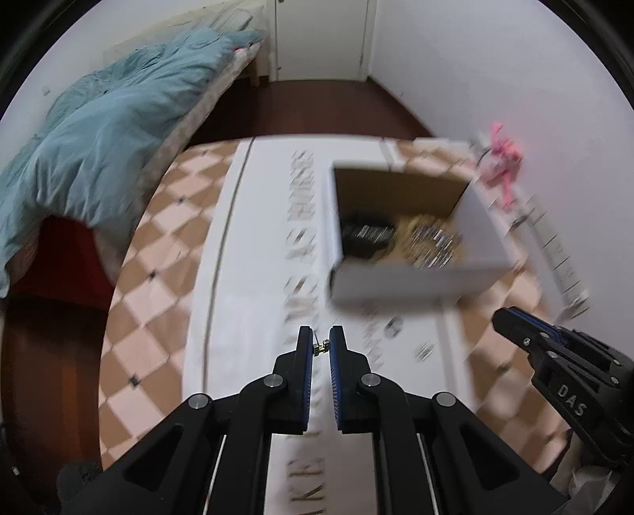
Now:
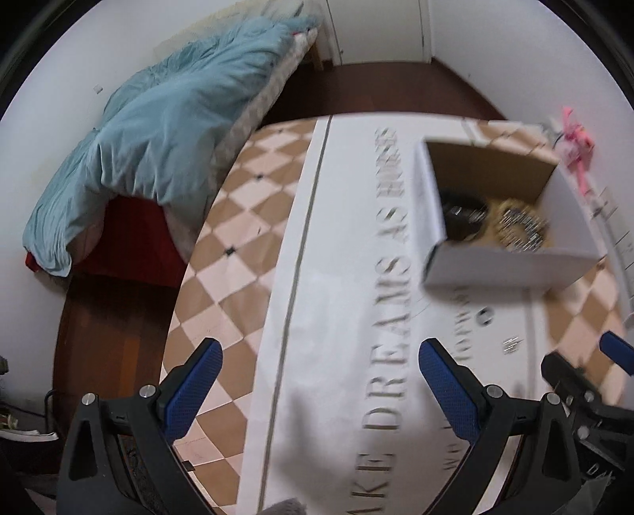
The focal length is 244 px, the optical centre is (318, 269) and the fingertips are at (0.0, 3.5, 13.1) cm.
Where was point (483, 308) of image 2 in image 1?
[392, 318]
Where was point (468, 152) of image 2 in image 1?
[375, 176]
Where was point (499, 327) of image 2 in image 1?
[409, 336]
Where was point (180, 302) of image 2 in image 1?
[110, 325]
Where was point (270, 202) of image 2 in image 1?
[189, 226]
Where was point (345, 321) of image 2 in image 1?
[258, 338]
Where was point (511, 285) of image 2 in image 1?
[420, 296]
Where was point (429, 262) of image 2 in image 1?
[330, 283]
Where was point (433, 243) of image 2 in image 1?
[330, 267]
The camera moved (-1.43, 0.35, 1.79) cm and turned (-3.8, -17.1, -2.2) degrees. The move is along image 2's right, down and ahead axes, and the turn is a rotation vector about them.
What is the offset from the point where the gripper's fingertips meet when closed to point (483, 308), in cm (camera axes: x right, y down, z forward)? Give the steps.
In image 1: (392, 318)
Lens distortion: too large to triangulate
Estimated depth: about 17.4 cm
Right of the camera: about 14.3 cm
Down from the camera: about 3.4 cm
From the fingertips = (right, down, depth) - fingertips = (14.3, 3.4, 17.4) - (0.0, 3.5, 13.1) = (14.3, -0.1, 4.3) cm
Between the fingers? no
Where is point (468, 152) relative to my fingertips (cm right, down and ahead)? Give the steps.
In image 1: (375, 176)
Lens distortion: too large to triangulate
Estimated depth: about 18.2 cm
Right of the camera: about 14.4 cm
Down from the camera: about -11.3 cm
From the fingertips = (right, down, depth) - fingertips = (14.4, -11.3, 18.2) - (0.0, 3.5, 13.1) = (14.4, -14.8, 5.1) cm
Between the fingers? no
